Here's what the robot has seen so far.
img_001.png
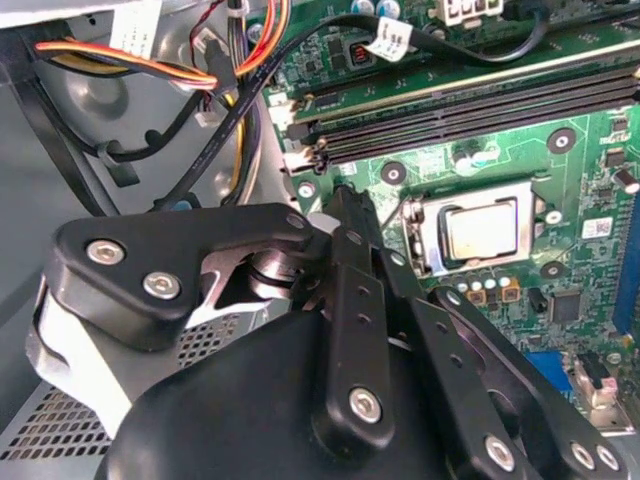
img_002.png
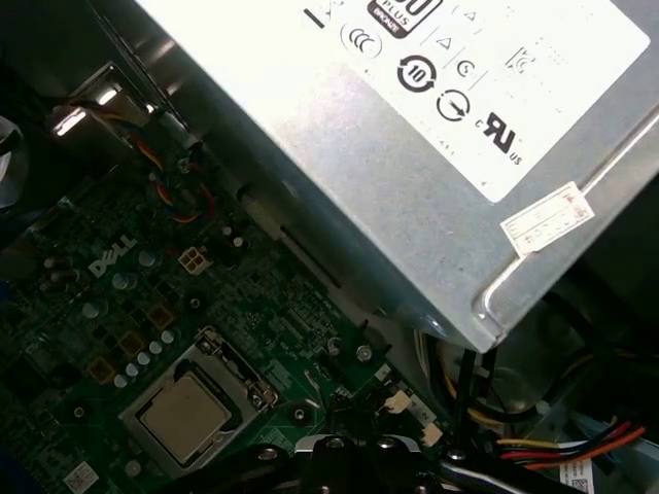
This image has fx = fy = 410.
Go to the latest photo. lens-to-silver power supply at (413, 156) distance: 69 millimetres
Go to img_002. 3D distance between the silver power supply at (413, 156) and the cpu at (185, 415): 177 millimetres
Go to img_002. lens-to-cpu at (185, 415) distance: 193 millimetres
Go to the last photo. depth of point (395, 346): 217 millimetres
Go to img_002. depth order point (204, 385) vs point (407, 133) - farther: point (204, 385)
